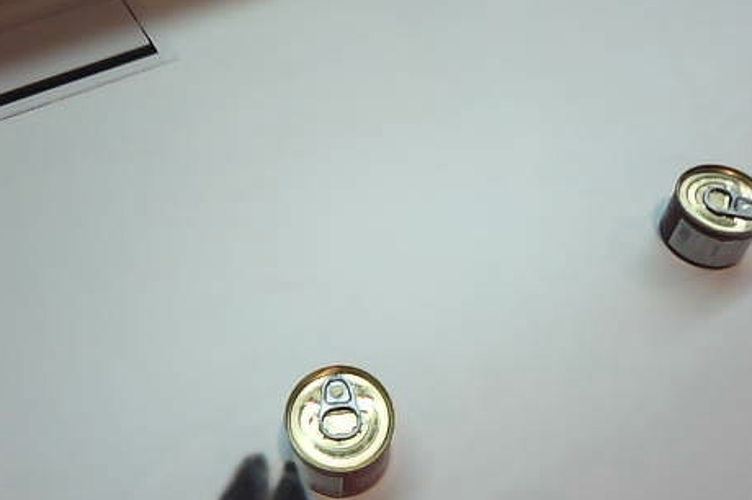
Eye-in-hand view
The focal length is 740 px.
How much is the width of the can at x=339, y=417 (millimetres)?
about 51 millimetres

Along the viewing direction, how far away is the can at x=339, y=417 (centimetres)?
about 36.1 centimetres

